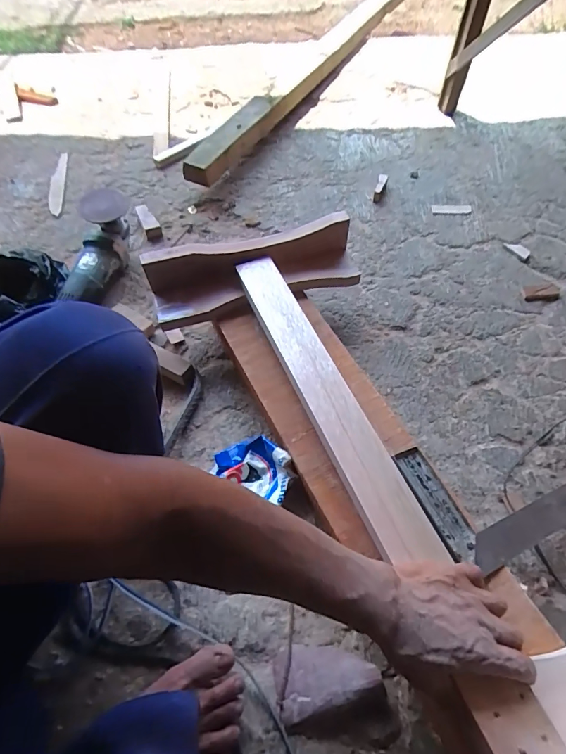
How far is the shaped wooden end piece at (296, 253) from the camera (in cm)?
66.1
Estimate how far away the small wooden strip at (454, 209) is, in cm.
89.4
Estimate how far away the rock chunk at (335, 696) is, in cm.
45.4
